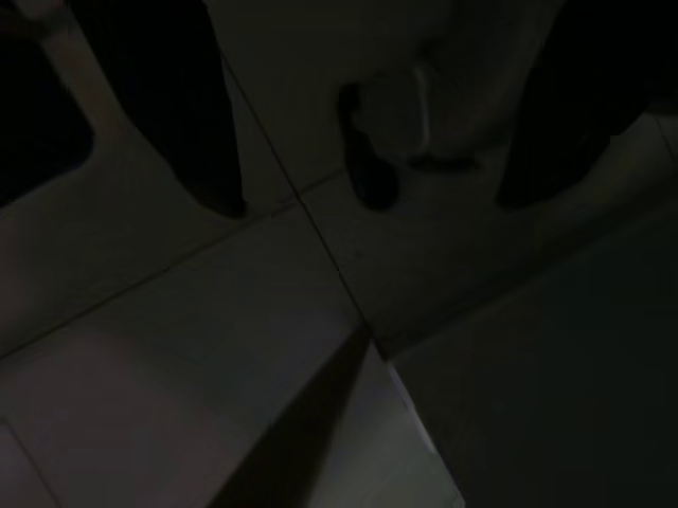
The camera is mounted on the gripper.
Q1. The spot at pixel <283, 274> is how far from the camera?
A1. 24.7 inches

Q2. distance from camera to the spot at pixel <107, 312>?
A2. 24.9 inches

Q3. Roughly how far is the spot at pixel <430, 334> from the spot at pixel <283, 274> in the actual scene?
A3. 9.1 inches

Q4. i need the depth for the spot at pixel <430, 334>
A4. 23.6 inches

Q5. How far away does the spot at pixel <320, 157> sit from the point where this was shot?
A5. 24.0 inches

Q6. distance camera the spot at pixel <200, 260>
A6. 24.5 inches

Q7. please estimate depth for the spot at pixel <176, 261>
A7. 24.6 inches

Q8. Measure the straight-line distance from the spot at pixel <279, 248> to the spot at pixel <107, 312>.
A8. 11.0 inches

